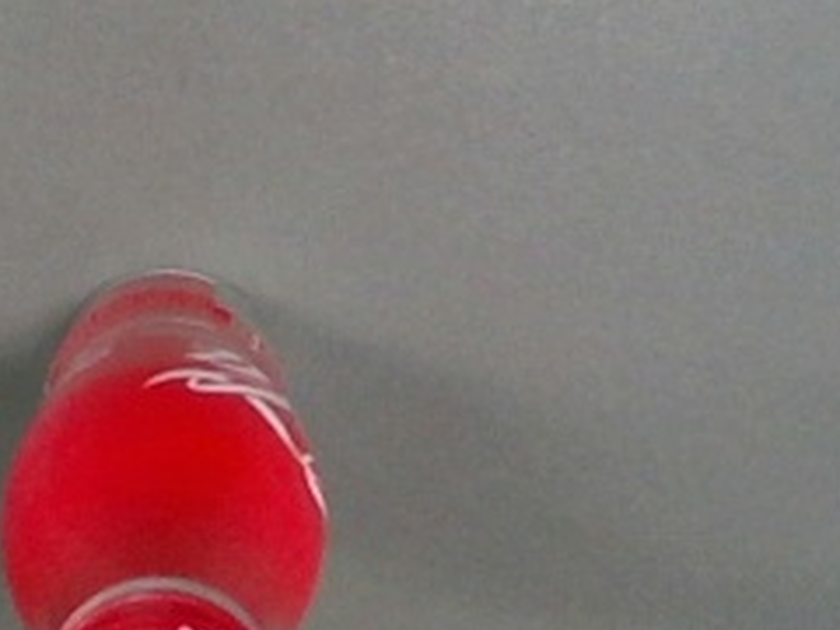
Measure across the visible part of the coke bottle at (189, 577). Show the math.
Real size ≈ 4.4 cm
Endpoints: (16, 601), (321, 559)
Size in pixels = √((321 - 16)² + (601 - 559)²) = 308 px
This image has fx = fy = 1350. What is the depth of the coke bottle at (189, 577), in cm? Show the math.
Depth = focal length · real size / size in pixels = 1350 · 4.4 / 308 = 19.3 cm
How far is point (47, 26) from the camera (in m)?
0.31
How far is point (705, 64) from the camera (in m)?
0.32
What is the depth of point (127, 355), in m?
0.23
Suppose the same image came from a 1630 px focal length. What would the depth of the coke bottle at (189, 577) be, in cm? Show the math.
Depth = focal length · real size / size in pixels = 1630 · 4.4 / 308 = 23.3 cm
